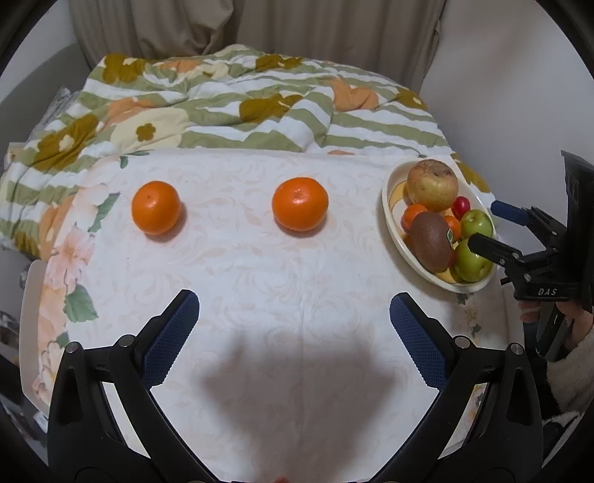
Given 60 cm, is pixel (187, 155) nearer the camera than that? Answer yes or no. yes
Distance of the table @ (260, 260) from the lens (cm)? 22.7 cm
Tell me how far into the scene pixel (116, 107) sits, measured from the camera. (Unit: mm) 564 mm
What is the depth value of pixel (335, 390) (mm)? 168 mm
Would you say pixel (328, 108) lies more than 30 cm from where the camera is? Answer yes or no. yes
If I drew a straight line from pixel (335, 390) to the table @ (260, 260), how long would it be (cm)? 14.9 cm
